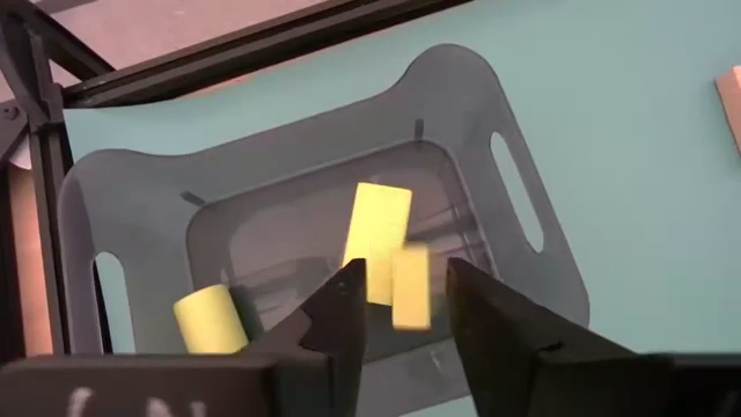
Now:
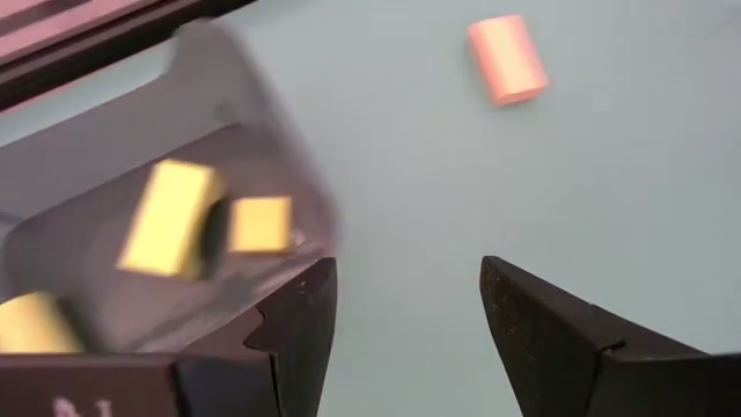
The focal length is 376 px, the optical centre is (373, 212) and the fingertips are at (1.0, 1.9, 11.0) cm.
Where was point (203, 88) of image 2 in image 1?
[416, 108]
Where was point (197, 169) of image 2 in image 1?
[395, 194]
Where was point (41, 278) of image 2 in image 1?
[217, 268]
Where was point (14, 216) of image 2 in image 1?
[201, 197]
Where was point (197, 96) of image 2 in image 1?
[406, 115]
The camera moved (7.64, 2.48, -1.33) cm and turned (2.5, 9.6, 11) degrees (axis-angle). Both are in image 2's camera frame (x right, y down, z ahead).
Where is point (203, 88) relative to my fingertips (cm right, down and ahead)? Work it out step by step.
Same point in image 1: (416, 108)
Lens distortion: small
Without the rotation = (416, 108) rotated by (-2.5, -9.6, -11) degrees = (334, 125)
Disparity in x = 334 − 203 = 131 px
Pixels from centre = 334 − 373 = -39 px
Depth = (focal length × move right − pixels from centre × move ahead) / disparity = (376 × 7.64 − (-39) × (-1.33)) / 131 = (2872.64 − 51.87) / 131 = 2820.77 / 131 = 21.5 cm
Right of the camera = (x − centre x) × depth / focal length = (203 − 373) × 21.5 / 376 = -9.7 cm
Down from the camera = (y − centre y) × depth / focal length = (88 − 212) × 21.5 / 376 = -7.1 cm
Offset = (right, down, depth) − fingertips = (-9.7, -7.1, 21.5) − (1.0, 1.9, 11.0) = (-10.7, -9.0, 10.5) cm
Is that point where the fingertips would close? no
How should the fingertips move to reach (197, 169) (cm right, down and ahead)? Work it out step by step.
Same point in image 1: (395, 194)
Lens distortion: small
Without the rotation = (395, 194) rotated by (-2.5, -9.6, -11) degrees = (330, 212)
Disparity in x = 330 − 197 = 133 px
Pixels from centre = 330 − 373 = -43 px
Depth = (focal length × move right − pixels from centre × move ahead) / disparity = (376 × 7.64 − (-43) × (-1.33)) / 133 = (2872.64 − 57.19) / 133 = 2815.45 / 133 = 21.2 cm
Right of the camera = (x − centre x) × depth / focal length = (197 − 373) × 21.2 / 376 = -9.9 cm
Down from the camera = (y − centre y) × depth / focal length = (169 − 212) × 21.2 / 376 = -2.4 cm
Offset = (right, down, depth) − fingertips = (-9.9, -2.4, 21.2) − (1.0, 1.9, 11.0) = (-10.9, -4.3, 10.2) cm
Is that point where the fingertips would close? no
